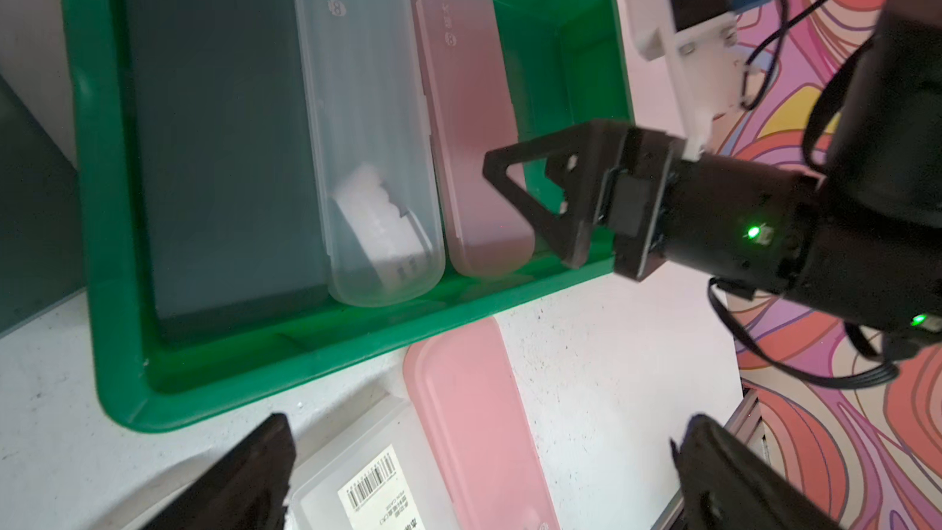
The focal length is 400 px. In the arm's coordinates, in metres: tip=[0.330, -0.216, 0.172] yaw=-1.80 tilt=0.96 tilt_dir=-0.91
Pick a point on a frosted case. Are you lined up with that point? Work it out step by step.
Frosted case: pixel (337, 441)
Where the gripper would land if lowered vertically: (329, 382)
Error right in the image ≈ 0.030 m
Error up in the image ≈ -0.038 m
Image right, in the arm's axes = (cos(yaw), sin(yaw)) = (cos(-1.80), sin(-1.80)) = (-0.227, -0.974)
Image up, in the arm's axes = (-sin(yaw), cos(yaw)) = (0.974, -0.227)
Move = error right × image right + error up × image up = 0.030 × (-0.227, -0.974) + (-0.038) × (0.974, -0.227) = (-0.044, -0.021) m
Target = tip + move = (0.330, -0.216) + (-0.044, -0.021) = (0.286, -0.237) m
Distance to move = √((-0.044)² + (-0.021)²) = 0.049 m
Lined up (within 0.02 m)? 0.049 ≥ 0.02, so no
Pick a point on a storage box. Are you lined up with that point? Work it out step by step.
Storage box: pixel (281, 366)
Where the gripper would land if lowered vertically: (329, 382)
Error right in the image ≈ -0.018 m
Error up in the image ≈ 0.008 m
Image right, in the arm's axes = (cos(yaw), sin(yaw)) = (cos(-1.80), sin(-1.80)) = (-0.227, -0.974)
Image up, in the arm's axes = (-sin(yaw), cos(yaw)) = (0.974, -0.227)
Move = error right × image right + error up × image up = -0.018 × (-0.227, -0.974) + 0.008 × (0.974, -0.227) = (0.012, 0.016) m
Target = tip + move = (0.330, -0.216) + (0.012, 0.016) = (0.342, -0.200) m
Distance to move = √(0.012² + 0.016²) = 0.02000 m
Lined up (within 0.02 m)? 0.02000 ≥ 0.02, so no
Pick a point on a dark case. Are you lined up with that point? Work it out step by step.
Dark case: pixel (206, 106)
Where the gripper would land if lowered vertically: (329, 382)
Error right in the image ≈ -0.051 m
Error up in the image ≈ 0.110 m
Image right, in the arm's axes = (cos(yaw), sin(yaw)) = (cos(-1.80), sin(-1.80)) = (-0.227, -0.974)
Image up, in the arm's axes = (-sin(yaw), cos(yaw)) = (0.974, -0.227)
Move = error right × image right + error up × image up = -0.051 × (-0.227, -0.974) + 0.110 × (0.974, -0.227) = (0.119, 0.025) m
Target = tip + move = (0.330, -0.216) + (0.119, 0.025) = (0.449, -0.191) m
Distance to move = √(0.119² + 0.025²) = 0.122 m
Lined up (within 0.02 m)? 0.122 ≥ 0.02, so no
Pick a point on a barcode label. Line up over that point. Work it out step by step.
Barcode label: pixel (368, 484)
Where the gripper would land if lowered vertically: (329, 382)
Error right in the image ≈ 0.041 m
Error up in the image ≈ -0.055 m
Image right, in the arm's axes = (cos(yaw), sin(yaw)) = (cos(-1.80), sin(-1.80)) = (-0.227, -0.974)
Image up, in the arm's axes = (-sin(yaw), cos(yaw)) = (0.974, -0.227)
Move = error right × image right + error up × image up = 0.041 × (-0.227, -0.974) + (-0.055) × (0.974, -0.227) = (-0.063, -0.027) m
Target = tip + move = (0.330, -0.216) + (-0.063, -0.027) = (0.267, -0.243) m
Distance to move = √((-0.063)² + (-0.027)²) = 0.069 m
Lined up before the move (within 0.02 m)? 0.069 ≥ 0.02, so no
